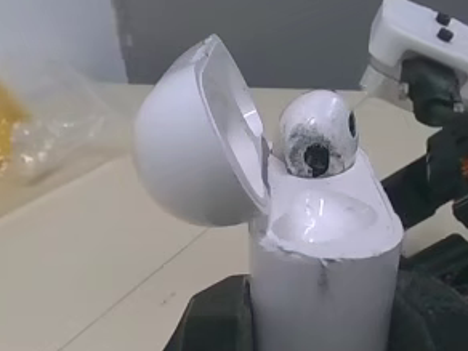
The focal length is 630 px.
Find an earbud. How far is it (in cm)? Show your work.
Location: (318, 141)
Edges: (316, 90), (316, 177)
Span in pixels = 177 − 90 = 87 px
Physical span ≈ 1.2 cm
Depth = focal length × physical span ÷ span in pixels = 630 × 1.2 ÷ 87 = 8.7 cm
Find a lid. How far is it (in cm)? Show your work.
Location: (199, 143)
Edges: (170, 69), (230, 225)
Span in pixels = √((230 − 170)² + (225 − 69)²) = 167 px
Physical span ≈ 2.2 cm
Depth = focal length × physical span ÷ span in pixels = 630 × 2.2 ÷ 167 = 8.3 cm
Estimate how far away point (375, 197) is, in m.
0.086
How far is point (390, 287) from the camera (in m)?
0.083
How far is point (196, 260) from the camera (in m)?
0.372
